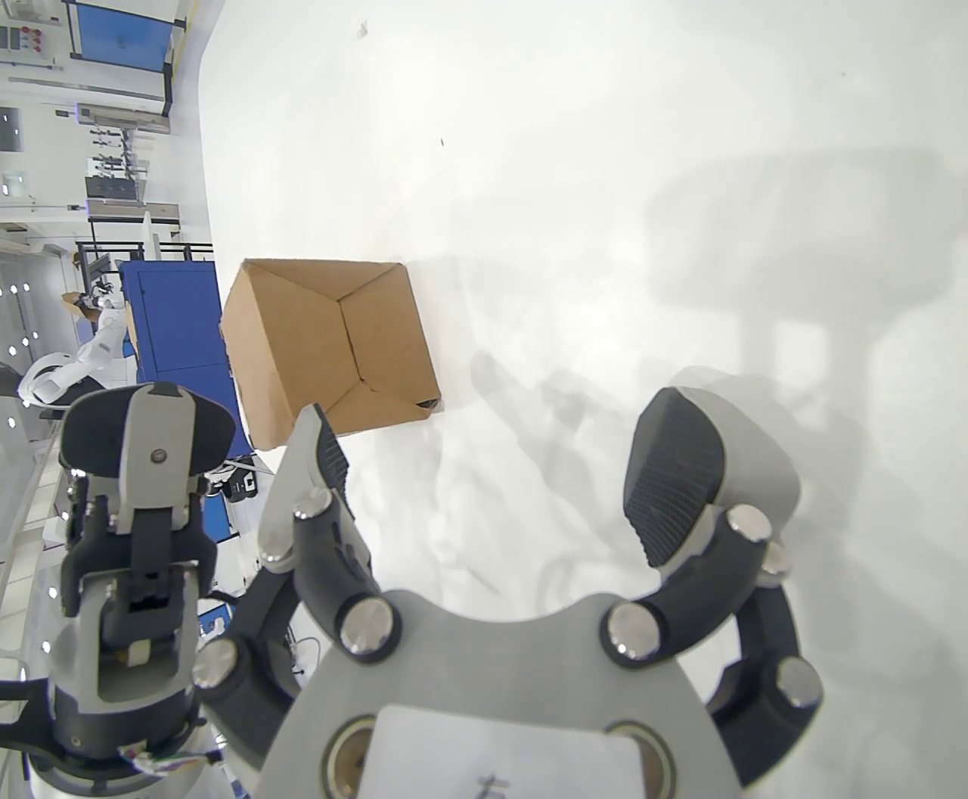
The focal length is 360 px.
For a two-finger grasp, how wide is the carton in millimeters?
roughly 105 millimetres

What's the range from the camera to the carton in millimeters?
roughly 174 millimetres

